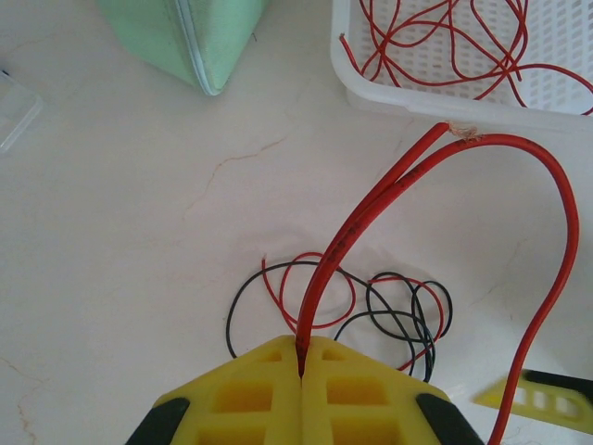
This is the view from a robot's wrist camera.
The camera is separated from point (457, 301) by 366 millimeters.
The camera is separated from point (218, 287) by 342 millimeters.
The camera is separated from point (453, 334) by 362 millimeters.
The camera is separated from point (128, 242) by 337 millimeters.
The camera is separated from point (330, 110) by 374 millimeters.
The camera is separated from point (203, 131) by 357 millimeters.
